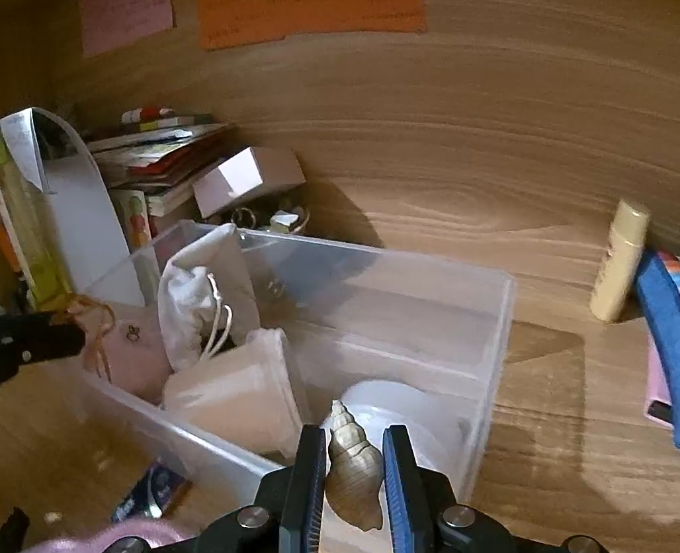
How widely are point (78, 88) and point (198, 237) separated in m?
0.316

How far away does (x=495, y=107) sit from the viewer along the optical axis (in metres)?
0.289

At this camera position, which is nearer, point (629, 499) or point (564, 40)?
point (629, 499)

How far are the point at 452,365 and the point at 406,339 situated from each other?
37mm

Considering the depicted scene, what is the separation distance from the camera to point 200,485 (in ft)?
0.641

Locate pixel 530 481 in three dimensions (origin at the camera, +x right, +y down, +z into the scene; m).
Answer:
(0.105, 0.109, 0.186)

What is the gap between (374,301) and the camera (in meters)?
0.276

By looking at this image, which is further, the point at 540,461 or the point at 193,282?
the point at 193,282

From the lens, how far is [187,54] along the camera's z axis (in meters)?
0.347

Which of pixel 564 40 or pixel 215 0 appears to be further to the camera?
pixel 215 0

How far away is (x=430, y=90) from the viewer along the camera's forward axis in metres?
0.302

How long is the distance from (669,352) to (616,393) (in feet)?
0.174

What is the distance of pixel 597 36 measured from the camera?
0.224 metres

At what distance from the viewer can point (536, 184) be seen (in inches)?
12.10

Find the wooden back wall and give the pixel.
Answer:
(488,118)

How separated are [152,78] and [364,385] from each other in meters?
0.392

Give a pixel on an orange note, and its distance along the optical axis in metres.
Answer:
(313, 5), 0.291 metres

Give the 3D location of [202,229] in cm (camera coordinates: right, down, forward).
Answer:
(-10.8, -4.0, 31.1)

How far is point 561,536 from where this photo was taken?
0.155 metres
